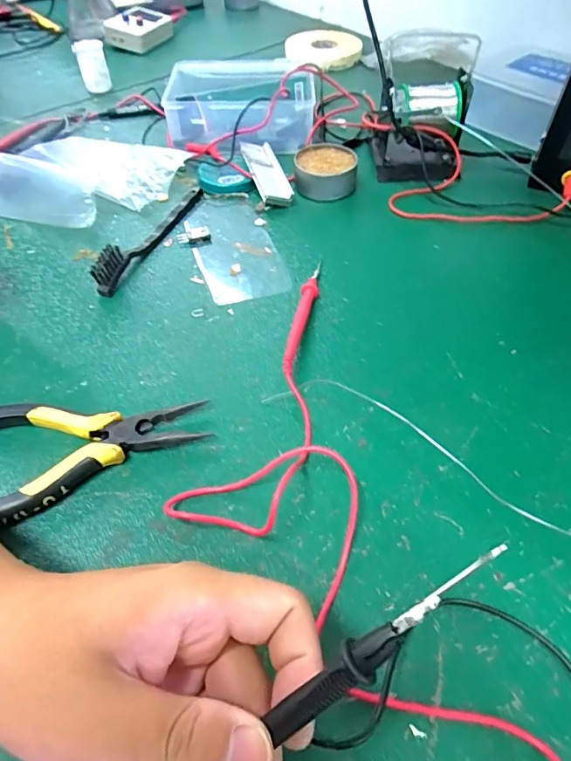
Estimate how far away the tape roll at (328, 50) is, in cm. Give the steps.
Edges: (284, 49), (362, 49)
Actual size parallel to the image plane: about 11.8 cm
Size in pixels = 362 - 284 = 78 px
Focal length: about 490 px
Distance = focal length * actual size / size in pixels = 490 * 11.8 / 78 = 74.1 cm
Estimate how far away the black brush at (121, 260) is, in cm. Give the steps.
Edges: (194, 187), (98, 293)
Actual size parallel to the image plane: about 13.0 cm
Size in pixels = sqrt((194 - 98)^2 + (293 - 187)^2) = 143 px
Distance = focal length * actual size / size in pixels = 490 * 13.0 / 143 = 44.5 cm
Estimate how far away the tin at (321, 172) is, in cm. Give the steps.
Edges: (293, 171), (357, 171)
Actual size parallel to the image plane: about 6.6 cm
Size in pixels = 357 - 293 = 64 px
Distance = focal length * actual size / size in pixels = 490 * 6.6 / 64 = 50.5 cm
